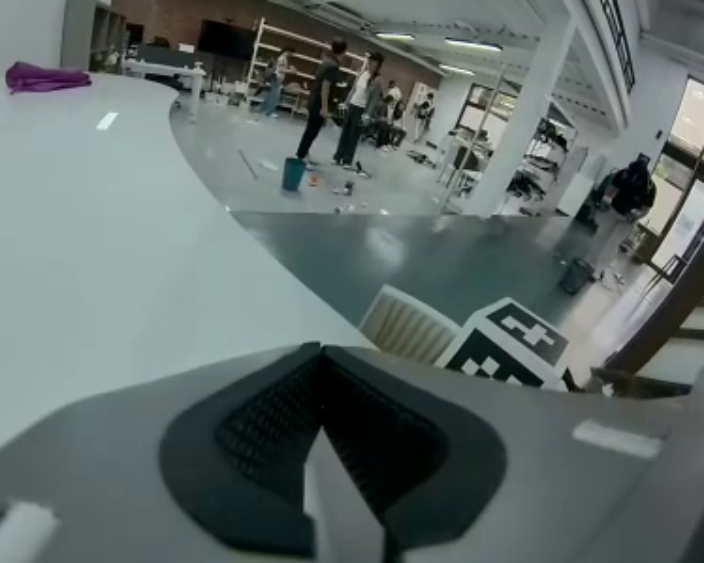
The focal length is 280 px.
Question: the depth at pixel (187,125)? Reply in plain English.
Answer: 3.08 m from the camera.

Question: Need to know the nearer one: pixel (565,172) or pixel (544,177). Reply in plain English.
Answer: Pixel (544,177) is the nearer one.

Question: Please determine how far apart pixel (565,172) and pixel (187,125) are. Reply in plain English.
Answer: Best guess: 6.82 m.

